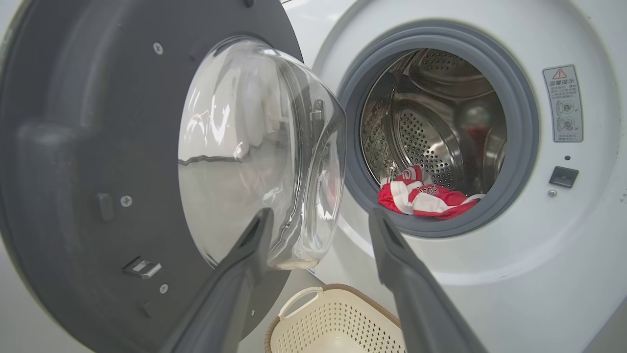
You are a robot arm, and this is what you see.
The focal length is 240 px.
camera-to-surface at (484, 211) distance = 327 mm.
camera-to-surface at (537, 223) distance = 288 mm.
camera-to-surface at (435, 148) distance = 699 mm.
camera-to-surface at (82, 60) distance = 124 mm.
